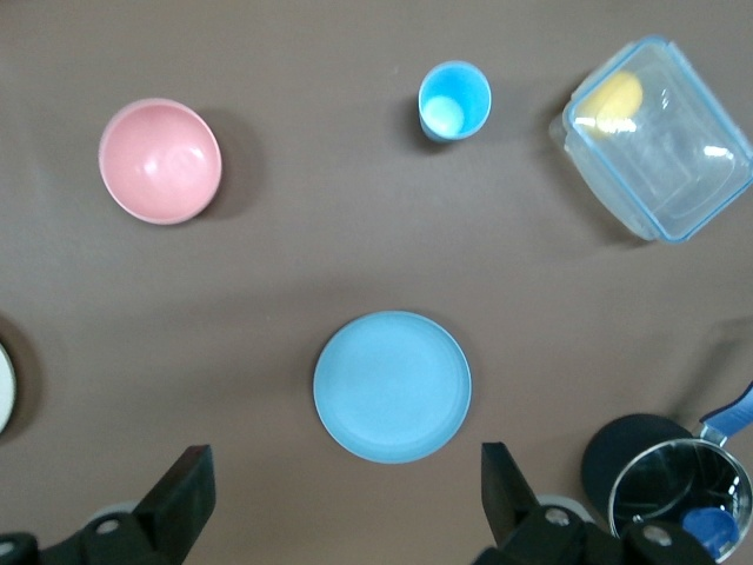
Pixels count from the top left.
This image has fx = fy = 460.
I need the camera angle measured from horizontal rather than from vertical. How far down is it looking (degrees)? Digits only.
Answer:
83
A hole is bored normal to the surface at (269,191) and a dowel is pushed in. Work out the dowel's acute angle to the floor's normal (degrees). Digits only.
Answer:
0
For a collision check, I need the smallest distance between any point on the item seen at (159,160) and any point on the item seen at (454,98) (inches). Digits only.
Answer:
9
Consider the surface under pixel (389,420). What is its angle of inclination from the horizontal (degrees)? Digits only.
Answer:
2
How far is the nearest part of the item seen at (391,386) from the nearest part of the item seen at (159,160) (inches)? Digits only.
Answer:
9
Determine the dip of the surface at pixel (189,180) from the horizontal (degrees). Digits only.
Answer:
2
